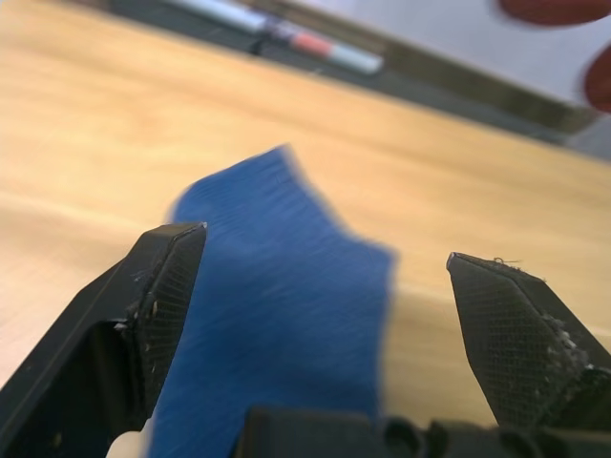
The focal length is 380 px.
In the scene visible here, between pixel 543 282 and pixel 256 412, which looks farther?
pixel 543 282

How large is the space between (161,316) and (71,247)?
0.290 ft

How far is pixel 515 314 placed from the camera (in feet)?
0.245

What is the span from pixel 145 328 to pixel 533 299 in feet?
0.239

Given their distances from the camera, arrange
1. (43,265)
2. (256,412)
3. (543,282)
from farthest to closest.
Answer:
1. (43,265)
2. (543,282)
3. (256,412)

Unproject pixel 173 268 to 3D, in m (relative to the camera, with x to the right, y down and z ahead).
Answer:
(-0.026, 0.008, 0.074)

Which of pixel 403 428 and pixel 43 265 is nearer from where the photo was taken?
pixel 403 428

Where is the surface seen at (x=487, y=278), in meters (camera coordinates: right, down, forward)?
(0.042, 0.012, 0.087)

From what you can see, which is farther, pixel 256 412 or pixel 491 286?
pixel 491 286

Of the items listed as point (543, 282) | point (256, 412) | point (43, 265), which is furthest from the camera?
point (43, 265)

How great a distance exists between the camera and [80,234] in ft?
0.450

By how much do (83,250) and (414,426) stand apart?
128 millimetres

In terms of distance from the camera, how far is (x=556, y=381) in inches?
2.51

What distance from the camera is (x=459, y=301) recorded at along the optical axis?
97 millimetres

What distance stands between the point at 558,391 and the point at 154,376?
0.072m

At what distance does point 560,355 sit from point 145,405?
0.075 meters

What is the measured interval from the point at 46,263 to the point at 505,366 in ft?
0.478

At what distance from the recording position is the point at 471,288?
0.092 meters

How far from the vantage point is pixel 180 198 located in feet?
0.490

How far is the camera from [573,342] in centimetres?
6.3

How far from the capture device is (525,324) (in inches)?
2.82

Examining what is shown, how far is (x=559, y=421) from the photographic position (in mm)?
63

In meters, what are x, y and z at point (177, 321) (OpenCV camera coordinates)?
(-0.027, 0.020, 0.079)
